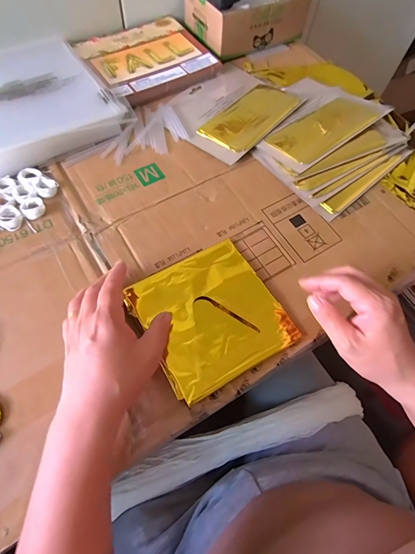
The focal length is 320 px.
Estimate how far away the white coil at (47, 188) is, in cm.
41.7
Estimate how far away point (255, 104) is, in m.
0.484
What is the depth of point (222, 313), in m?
0.346
